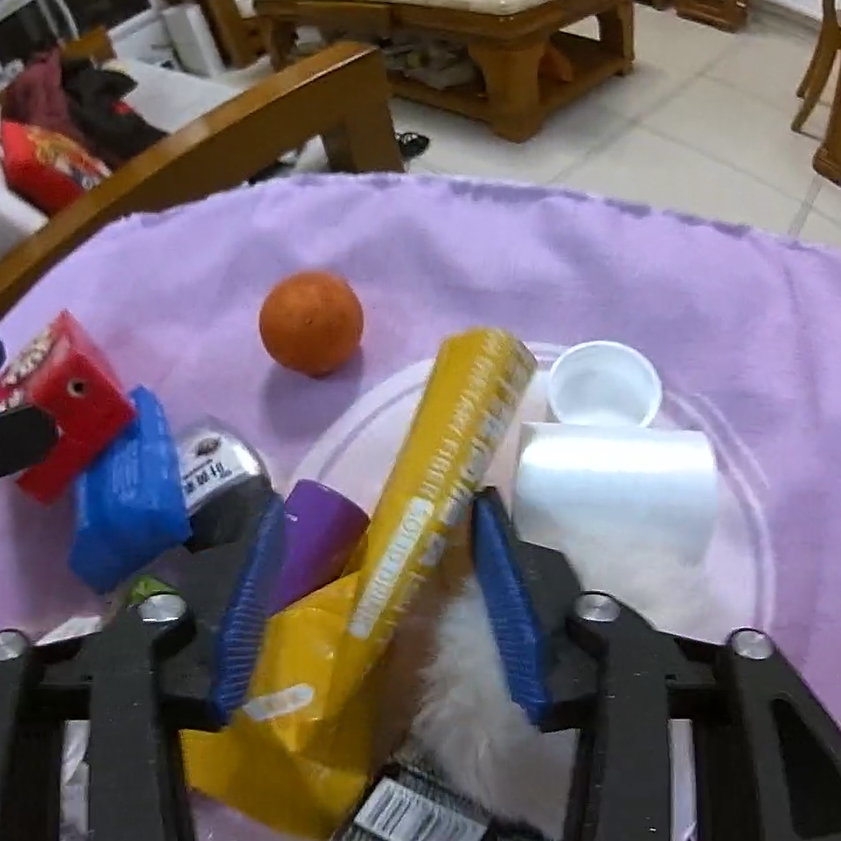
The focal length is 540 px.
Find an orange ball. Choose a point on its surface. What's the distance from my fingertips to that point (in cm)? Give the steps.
Where the fingertips would meet: at (375, 528), depth ≈ 12.9 cm
Orange ball: at (312, 316), depth ≈ 19.4 cm
Ahead = object depth - fingertip depth = 19.4 - 12.9 = 6.5 cm
Right of the fingertips ≈ -2.2 cm
Down from the fingertips ≈ -5.9 cm
Distance = √(ahead² + right² + down²) = √(6.5² + (-2.2)² + (-5.9)²) = 9.0 cm
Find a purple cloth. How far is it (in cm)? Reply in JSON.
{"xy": [822, 355], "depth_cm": 15.2}
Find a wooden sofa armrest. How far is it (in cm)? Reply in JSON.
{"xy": [336, 94], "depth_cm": 76.5}
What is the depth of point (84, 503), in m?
0.17
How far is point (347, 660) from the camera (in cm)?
10.8
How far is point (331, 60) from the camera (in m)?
0.78
